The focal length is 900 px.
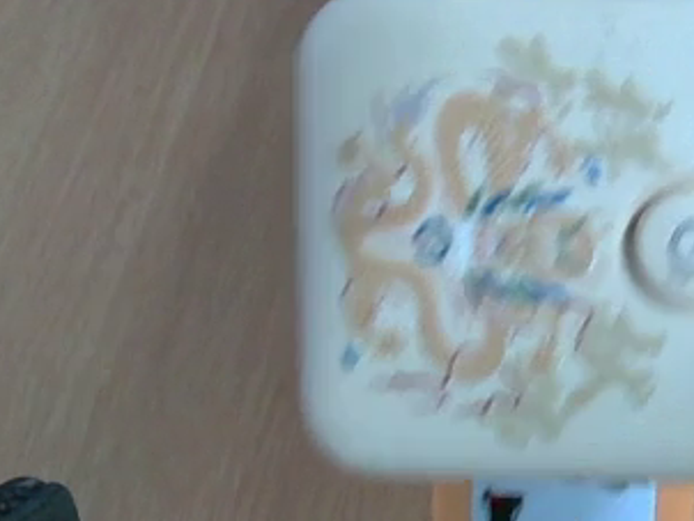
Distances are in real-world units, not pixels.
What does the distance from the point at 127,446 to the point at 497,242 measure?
0.787ft

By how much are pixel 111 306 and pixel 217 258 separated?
4.0 centimetres

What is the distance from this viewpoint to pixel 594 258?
0.300 ft

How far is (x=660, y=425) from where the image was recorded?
3.66 inches

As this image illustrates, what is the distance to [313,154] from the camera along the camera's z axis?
0.098m

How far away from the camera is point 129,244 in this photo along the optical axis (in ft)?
1.088

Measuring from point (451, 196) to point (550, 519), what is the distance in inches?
3.42

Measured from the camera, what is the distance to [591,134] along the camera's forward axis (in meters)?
0.090

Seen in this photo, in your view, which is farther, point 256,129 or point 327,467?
point 256,129

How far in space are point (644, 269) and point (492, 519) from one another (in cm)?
8.4

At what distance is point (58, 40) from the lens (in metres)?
0.368

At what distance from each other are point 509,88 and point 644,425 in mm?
39

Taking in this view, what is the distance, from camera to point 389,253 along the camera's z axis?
3.78 inches

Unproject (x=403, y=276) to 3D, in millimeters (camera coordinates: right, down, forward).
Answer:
(6, 2, 96)

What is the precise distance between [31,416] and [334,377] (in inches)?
9.77

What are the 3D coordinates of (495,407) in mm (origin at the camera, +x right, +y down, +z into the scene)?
(16, 16, 95)

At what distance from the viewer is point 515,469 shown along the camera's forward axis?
96 mm

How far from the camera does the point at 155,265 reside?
12.85 inches

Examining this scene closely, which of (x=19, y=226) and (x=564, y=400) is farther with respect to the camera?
(x=19, y=226)

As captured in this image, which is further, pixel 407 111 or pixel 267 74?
pixel 267 74

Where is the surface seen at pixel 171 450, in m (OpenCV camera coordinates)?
(-0.055, 0.061, 0.304)

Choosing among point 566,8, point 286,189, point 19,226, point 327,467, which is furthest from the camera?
point 19,226

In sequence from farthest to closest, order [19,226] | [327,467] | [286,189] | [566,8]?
[19,226] → [286,189] → [327,467] → [566,8]
